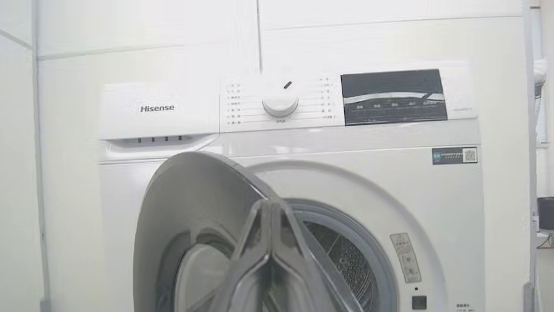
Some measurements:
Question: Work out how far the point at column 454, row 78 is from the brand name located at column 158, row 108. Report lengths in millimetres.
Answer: 481 millimetres

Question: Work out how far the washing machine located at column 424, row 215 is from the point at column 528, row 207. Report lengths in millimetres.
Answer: 904 millimetres

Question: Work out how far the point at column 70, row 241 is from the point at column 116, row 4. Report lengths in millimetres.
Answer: 903 millimetres

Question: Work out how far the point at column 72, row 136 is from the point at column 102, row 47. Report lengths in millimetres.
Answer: 355 millimetres

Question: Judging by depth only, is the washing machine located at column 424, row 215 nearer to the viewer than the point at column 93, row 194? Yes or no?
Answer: yes

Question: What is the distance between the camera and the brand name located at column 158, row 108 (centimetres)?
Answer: 51.6 centimetres

